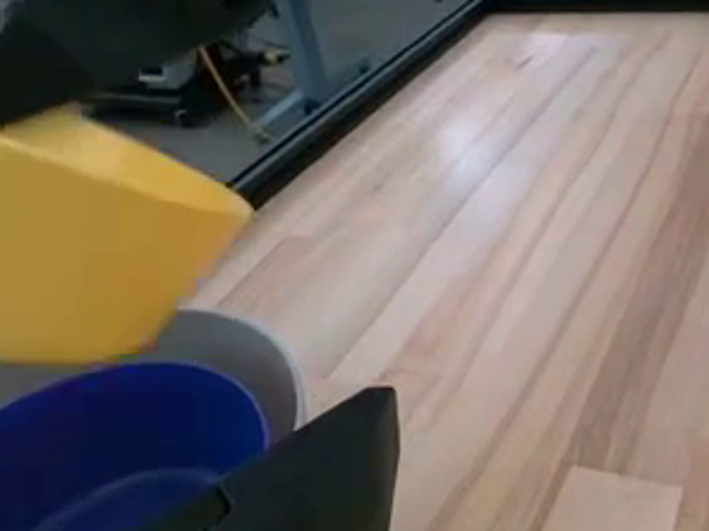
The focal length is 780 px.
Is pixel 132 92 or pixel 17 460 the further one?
pixel 132 92

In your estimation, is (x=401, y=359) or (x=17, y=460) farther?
(x=401, y=359)

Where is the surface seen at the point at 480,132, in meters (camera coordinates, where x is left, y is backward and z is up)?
(-0.089, -0.539, 0.093)

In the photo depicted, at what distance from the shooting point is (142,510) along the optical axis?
301 millimetres

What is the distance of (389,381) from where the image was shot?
33.8cm

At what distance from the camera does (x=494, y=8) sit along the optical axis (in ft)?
2.537

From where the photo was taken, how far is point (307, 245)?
1.510 feet

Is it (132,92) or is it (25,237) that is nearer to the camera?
(25,237)

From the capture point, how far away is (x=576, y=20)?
70.5 cm

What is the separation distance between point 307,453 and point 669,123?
473 mm

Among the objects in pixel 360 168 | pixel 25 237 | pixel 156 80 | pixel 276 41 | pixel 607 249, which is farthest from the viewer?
pixel 276 41

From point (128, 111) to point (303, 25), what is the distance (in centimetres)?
79.5

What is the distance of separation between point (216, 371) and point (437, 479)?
0.290 feet

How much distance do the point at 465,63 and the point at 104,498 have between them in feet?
1.583

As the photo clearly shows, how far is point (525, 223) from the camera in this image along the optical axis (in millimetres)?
425

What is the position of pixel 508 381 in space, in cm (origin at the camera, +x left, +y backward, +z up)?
(-6.5, -31.9, -4.9)

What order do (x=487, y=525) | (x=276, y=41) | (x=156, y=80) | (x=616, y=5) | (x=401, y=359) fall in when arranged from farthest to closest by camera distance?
(x=276, y=41), (x=156, y=80), (x=616, y=5), (x=401, y=359), (x=487, y=525)

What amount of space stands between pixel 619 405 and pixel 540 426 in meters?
0.033

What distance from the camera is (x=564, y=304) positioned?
0.356m

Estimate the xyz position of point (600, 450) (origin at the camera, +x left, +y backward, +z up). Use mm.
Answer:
(-91, -274, -69)

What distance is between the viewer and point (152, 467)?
31.4 centimetres

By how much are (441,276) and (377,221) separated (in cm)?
8.0

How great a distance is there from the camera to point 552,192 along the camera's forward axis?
44.8 centimetres
